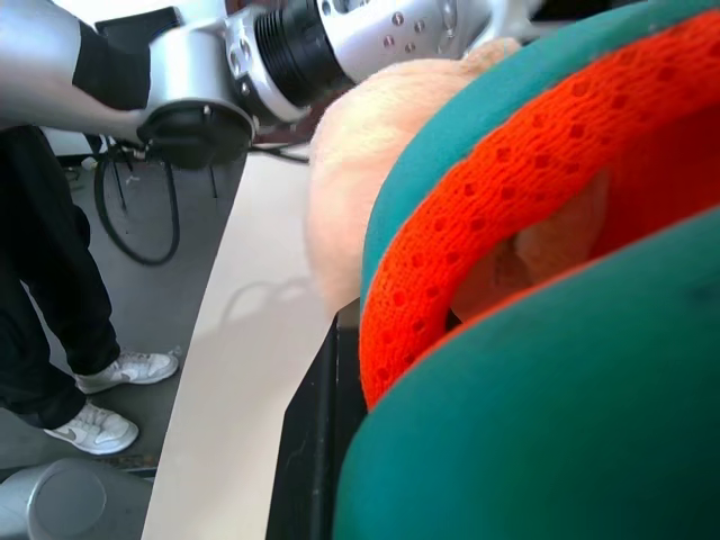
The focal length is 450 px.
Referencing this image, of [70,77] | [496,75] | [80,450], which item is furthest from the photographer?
[80,450]

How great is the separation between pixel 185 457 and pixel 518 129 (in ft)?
0.97

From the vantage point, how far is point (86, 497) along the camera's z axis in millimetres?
371

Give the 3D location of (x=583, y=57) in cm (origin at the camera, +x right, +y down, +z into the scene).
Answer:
(2.7, -2.5, 5.1)

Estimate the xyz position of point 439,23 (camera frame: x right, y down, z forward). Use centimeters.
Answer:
(4.5, -12.9, 23.0)

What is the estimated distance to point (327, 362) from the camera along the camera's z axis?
2.78 inches

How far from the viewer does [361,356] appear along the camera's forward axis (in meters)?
0.06

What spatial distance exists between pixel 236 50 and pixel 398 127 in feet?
0.69

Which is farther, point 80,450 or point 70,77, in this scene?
point 80,450

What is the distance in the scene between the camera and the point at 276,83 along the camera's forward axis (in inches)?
10.47

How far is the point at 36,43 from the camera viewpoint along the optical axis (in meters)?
0.23

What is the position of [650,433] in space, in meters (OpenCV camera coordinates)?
(0.033, 0.018, 0.048)

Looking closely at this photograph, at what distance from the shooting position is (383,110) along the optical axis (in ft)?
0.33

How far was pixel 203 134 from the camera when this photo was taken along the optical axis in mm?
278

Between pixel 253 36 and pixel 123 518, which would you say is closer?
pixel 253 36

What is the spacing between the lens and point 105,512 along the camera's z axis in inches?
15.17

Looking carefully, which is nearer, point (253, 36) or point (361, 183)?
point (361, 183)

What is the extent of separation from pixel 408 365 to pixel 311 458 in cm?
1.9

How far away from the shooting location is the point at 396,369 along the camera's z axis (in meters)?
0.06

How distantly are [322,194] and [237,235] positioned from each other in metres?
0.38

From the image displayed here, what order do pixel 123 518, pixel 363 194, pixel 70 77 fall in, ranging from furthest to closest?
pixel 123 518 → pixel 70 77 → pixel 363 194

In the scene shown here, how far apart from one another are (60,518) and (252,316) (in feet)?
0.71
